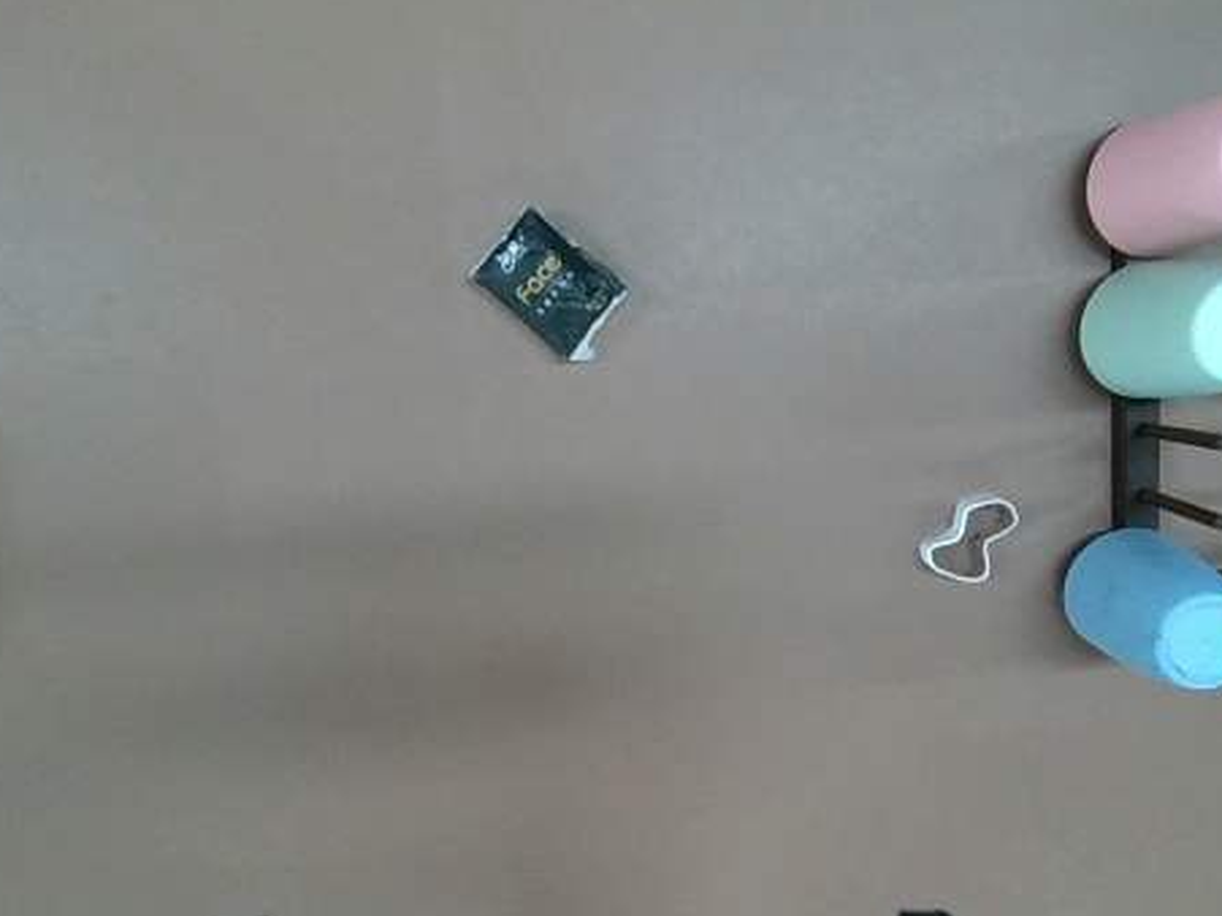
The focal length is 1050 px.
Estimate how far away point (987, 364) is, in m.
0.628
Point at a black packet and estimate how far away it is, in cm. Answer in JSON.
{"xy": [548, 294], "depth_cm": 60.5}
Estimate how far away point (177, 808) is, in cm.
69.5
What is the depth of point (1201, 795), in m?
0.683
